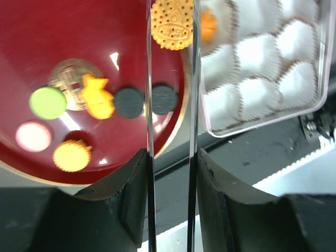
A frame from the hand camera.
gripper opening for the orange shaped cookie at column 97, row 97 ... 3.5 centimetres
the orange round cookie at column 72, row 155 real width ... 5.1 centimetres
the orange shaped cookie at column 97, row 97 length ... 6.2 centimetres
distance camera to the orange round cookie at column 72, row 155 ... 29.1 centimetres
